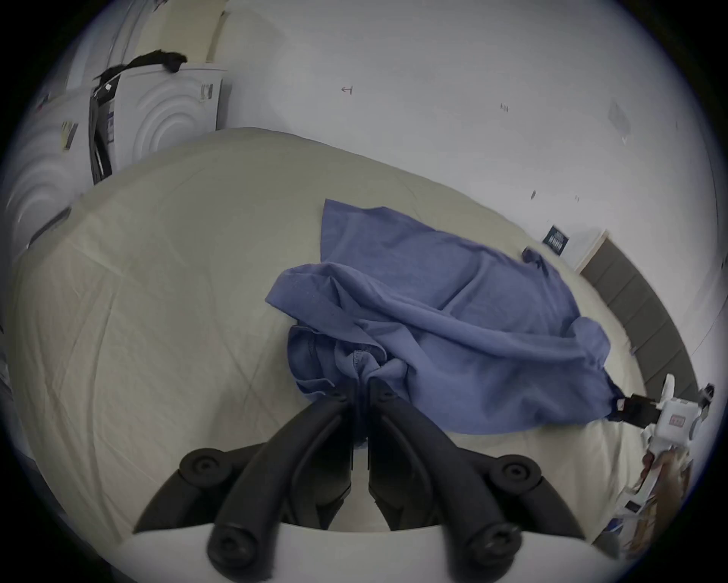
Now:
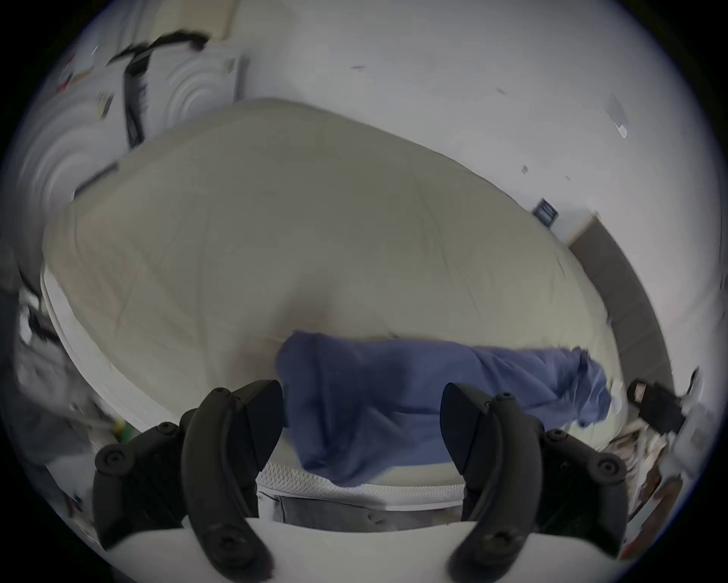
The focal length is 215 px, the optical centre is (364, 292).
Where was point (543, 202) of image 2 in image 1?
[553, 229]
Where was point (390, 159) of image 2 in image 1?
[383, 195]
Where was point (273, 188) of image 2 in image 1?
[195, 259]
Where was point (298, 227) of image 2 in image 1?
[215, 346]
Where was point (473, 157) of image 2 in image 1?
[476, 186]
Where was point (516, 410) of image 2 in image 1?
on the gripper
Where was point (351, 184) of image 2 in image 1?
[322, 241]
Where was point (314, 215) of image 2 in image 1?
[246, 314]
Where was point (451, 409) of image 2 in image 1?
on the gripper
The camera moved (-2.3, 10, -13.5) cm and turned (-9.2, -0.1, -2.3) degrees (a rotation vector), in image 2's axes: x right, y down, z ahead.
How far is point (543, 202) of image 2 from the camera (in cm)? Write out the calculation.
Match in image 1: (553, 229)
Lens distortion: too large to triangulate
Estimated depth ≈ 91.9 cm
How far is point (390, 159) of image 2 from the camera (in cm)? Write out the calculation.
Match in image 1: (383, 195)
Lens distortion: too large to triangulate
Estimated depth ≈ 53.0 cm
